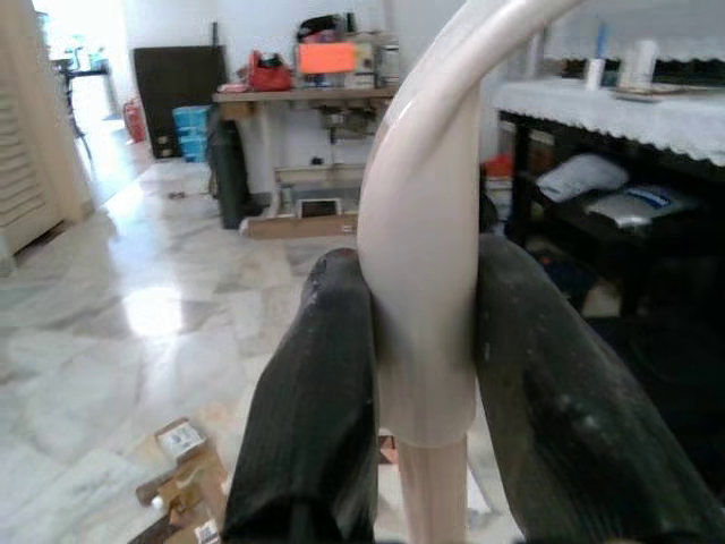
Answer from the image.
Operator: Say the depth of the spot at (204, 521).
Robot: 0.912 meters
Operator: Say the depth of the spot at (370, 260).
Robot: 0.079 meters
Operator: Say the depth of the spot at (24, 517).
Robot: 0.963 meters
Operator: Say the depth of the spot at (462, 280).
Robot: 0.078 meters
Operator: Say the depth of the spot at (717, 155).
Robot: 1.071 meters
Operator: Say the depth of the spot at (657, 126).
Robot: 1.220 meters
